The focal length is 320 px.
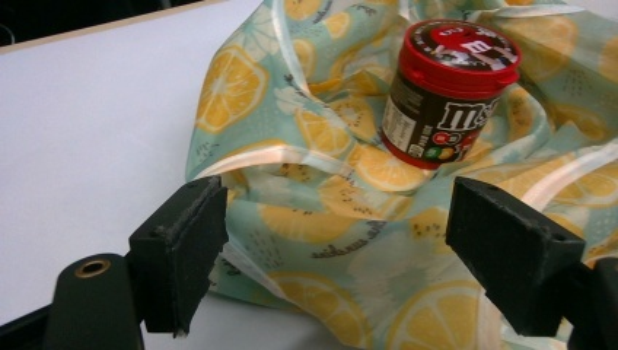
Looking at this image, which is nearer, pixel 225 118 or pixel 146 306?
pixel 146 306

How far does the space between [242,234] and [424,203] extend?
74 mm

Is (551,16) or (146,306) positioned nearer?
(146,306)

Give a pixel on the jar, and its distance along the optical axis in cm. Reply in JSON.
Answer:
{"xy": [446, 91], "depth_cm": 17.0}

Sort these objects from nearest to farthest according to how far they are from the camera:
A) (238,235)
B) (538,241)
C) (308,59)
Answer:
(538,241) → (238,235) → (308,59)

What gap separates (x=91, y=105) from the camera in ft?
0.82

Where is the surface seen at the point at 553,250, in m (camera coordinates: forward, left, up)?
(0.062, -0.048, -0.015)

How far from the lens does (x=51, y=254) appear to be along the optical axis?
0.560 ft

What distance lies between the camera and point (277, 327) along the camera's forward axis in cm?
14.9

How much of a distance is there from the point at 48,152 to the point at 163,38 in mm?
165

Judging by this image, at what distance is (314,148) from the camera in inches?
5.65

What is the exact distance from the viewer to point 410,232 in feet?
0.34

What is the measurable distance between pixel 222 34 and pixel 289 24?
15.3 centimetres

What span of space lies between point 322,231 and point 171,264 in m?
0.06

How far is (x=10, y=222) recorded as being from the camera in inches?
7.22

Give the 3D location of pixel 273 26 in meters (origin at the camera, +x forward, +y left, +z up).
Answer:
(0.178, 0.020, 0.084)

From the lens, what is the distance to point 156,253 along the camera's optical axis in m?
0.06

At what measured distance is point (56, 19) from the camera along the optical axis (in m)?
1.10
